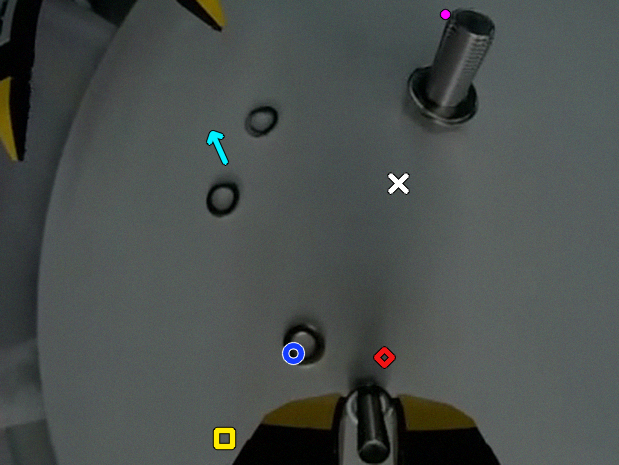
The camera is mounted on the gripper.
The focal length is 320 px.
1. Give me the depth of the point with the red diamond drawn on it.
5.2 in.
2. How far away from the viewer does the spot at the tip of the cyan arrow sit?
6.7 in.
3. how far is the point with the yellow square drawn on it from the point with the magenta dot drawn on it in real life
11.4 in.
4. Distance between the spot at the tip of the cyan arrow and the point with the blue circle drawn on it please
4.9 in.
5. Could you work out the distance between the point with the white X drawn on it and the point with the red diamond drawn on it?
3.2 in.
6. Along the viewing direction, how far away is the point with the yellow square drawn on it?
5.3 in.
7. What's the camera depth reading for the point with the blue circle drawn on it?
5.5 in.
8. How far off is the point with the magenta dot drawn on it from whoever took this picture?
6.8 in.
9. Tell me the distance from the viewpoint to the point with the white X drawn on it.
5.9 in.
